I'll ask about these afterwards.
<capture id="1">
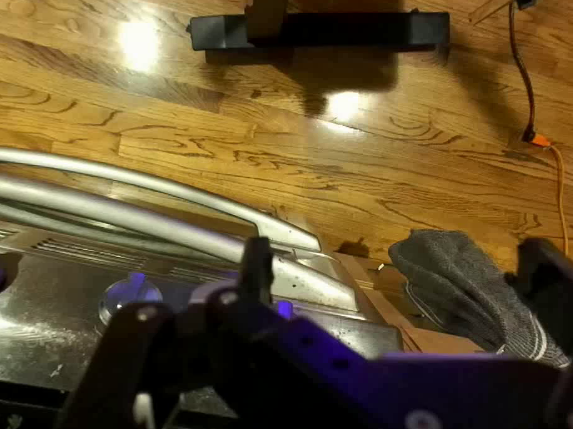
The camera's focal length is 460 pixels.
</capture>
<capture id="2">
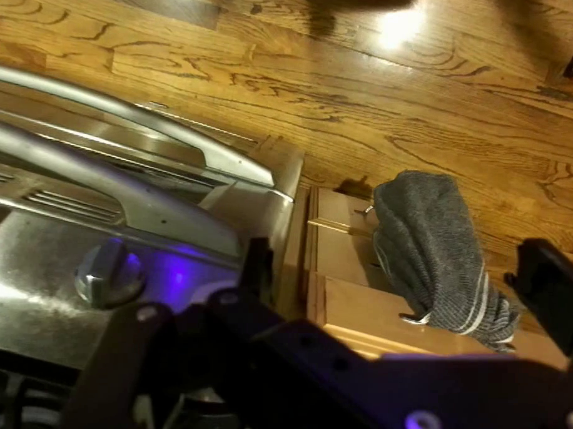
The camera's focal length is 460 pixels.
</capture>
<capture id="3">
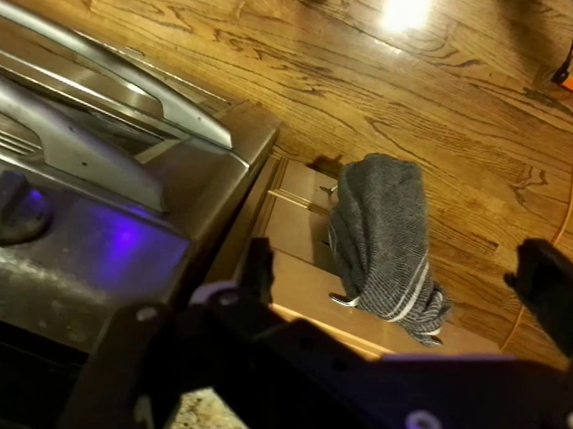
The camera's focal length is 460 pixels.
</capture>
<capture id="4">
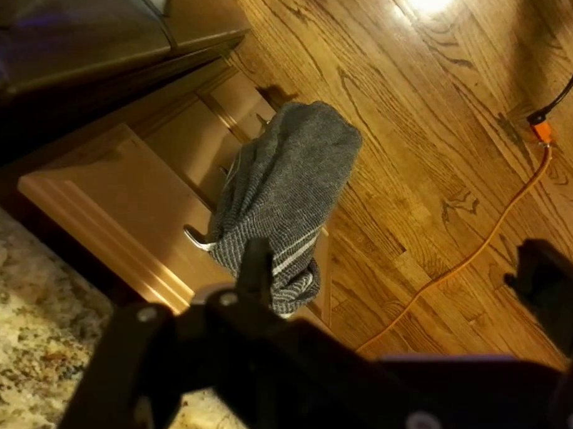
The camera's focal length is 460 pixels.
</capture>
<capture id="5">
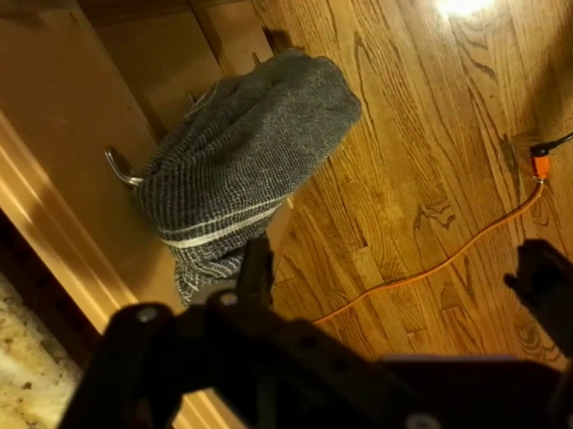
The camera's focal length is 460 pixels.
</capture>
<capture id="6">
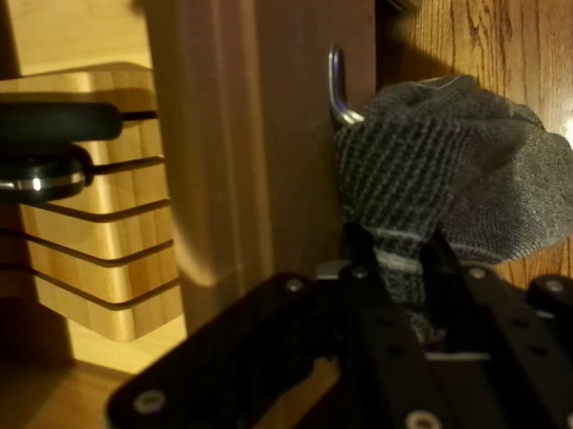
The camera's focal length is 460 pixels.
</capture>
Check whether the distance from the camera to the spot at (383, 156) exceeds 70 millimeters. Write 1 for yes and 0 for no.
1
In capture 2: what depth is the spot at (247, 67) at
1191 millimeters
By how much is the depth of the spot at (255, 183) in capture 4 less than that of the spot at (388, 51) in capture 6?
477 millimeters
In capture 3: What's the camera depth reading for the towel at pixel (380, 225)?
565 millimeters
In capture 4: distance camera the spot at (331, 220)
1253 millimeters
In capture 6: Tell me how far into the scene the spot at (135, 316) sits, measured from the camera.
234 millimeters
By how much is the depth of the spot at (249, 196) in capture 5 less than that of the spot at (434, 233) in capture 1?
566 millimeters
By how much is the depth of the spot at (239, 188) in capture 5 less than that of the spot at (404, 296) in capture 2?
211 millimeters
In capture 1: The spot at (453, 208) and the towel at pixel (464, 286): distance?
731 millimeters
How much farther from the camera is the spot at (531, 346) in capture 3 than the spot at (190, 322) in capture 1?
1265 millimeters
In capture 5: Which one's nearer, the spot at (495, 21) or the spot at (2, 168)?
the spot at (2, 168)
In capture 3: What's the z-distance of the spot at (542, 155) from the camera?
1190 millimeters
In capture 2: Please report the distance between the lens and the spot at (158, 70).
1209 millimeters
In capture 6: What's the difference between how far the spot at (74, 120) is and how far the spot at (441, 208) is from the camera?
38 millimeters
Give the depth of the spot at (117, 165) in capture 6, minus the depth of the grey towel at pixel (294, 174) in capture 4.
-288 millimeters
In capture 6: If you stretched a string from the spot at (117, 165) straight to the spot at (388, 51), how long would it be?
817 millimeters
